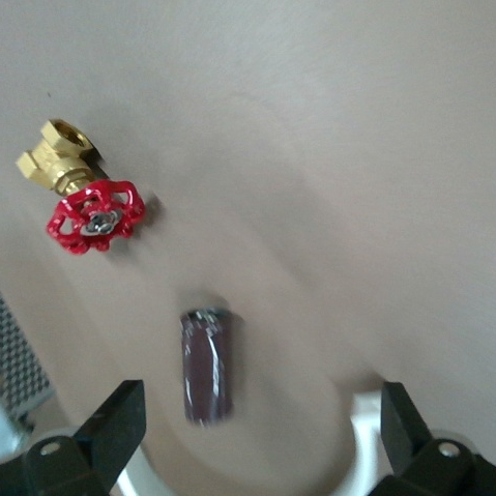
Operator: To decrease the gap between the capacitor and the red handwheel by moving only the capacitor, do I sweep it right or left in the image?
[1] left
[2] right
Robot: 1
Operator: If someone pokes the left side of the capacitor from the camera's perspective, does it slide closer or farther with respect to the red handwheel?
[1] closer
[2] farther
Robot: 2
